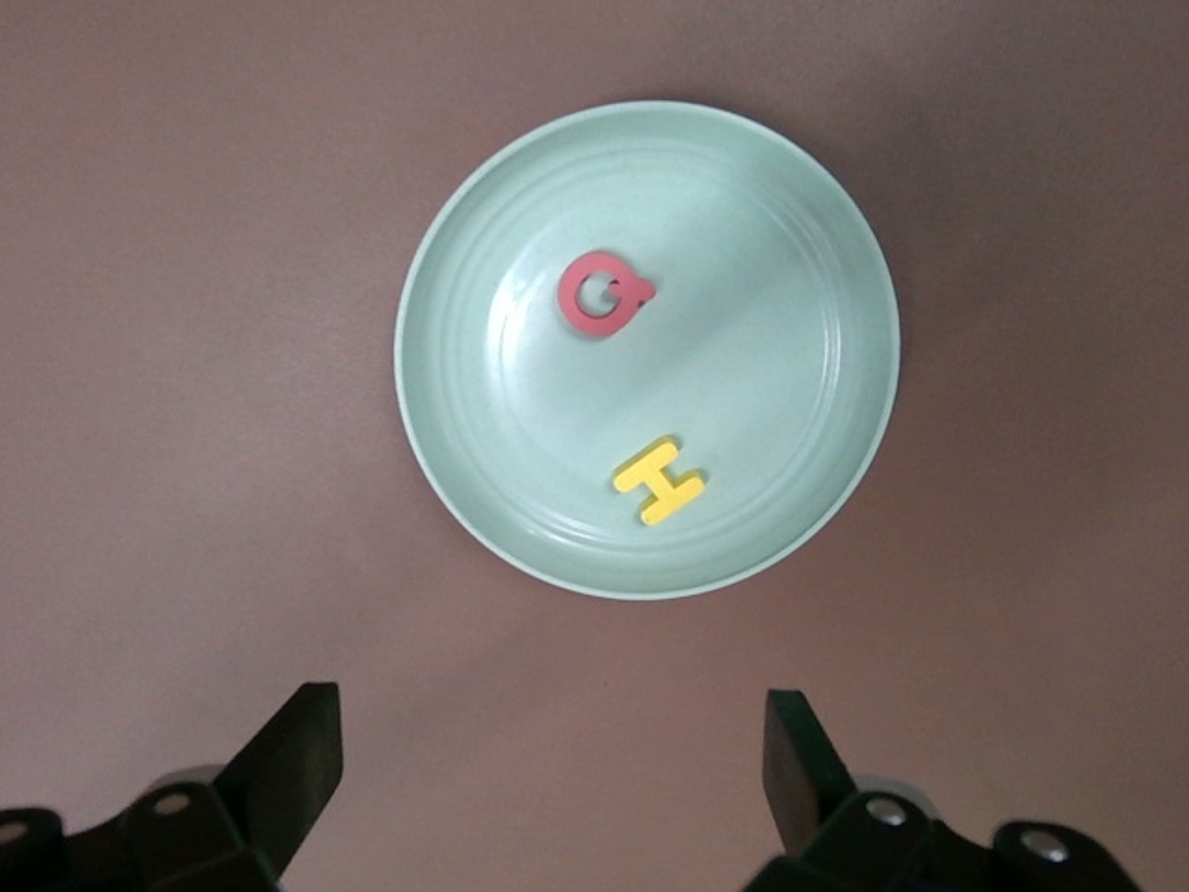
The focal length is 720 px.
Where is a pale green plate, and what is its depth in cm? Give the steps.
Location: (781, 223)
Edge pixels: (468, 529), (825, 172)
Apparent span = sqrt((825 - 468)^2 + (529 - 172)^2) = 505 px
True span: about 19.8 cm
Distance = focal length * true span / apparent span = 720 * 19.8 / 505 = 28.2 cm
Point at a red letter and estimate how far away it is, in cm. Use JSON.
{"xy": [599, 294], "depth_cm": 29.5}
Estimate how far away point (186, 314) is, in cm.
30.3
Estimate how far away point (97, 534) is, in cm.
33.5
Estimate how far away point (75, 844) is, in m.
0.104
